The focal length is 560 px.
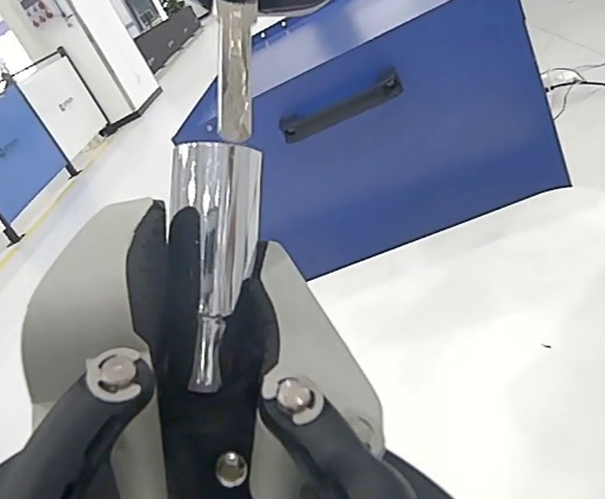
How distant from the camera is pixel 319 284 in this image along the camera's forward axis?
673 mm

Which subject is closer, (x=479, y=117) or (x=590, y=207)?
(x=590, y=207)

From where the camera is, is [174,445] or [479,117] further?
[479,117]

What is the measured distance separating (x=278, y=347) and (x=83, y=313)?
1.35 inches

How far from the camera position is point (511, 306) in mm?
508

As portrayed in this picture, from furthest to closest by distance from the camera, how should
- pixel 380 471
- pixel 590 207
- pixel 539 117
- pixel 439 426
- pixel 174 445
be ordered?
pixel 539 117, pixel 590 207, pixel 439 426, pixel 174 445, pixel 380 471

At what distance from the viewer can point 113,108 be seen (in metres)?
6.470

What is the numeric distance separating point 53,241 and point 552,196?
3.838m

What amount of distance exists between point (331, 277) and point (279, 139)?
17.7cm

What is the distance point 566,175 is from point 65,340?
27.70 inches

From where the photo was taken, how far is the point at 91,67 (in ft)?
20.438

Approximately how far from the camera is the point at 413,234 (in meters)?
0.727

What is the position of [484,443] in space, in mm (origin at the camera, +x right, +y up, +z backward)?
(126, -135, -405)

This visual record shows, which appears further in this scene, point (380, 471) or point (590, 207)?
point (590, 207)

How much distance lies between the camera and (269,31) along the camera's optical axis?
1.222 metres

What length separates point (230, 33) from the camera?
12.1cm

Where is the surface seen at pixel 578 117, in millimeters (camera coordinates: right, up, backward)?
(967, 464, -2108)

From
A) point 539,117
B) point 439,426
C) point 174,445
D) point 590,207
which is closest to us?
point 174,445

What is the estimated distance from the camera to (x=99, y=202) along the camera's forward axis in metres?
4.207

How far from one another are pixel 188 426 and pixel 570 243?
521 millimetres

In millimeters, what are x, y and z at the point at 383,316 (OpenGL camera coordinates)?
(80, -67, -575)

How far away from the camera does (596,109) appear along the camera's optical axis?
2104mm

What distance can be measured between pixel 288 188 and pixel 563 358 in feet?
1.225
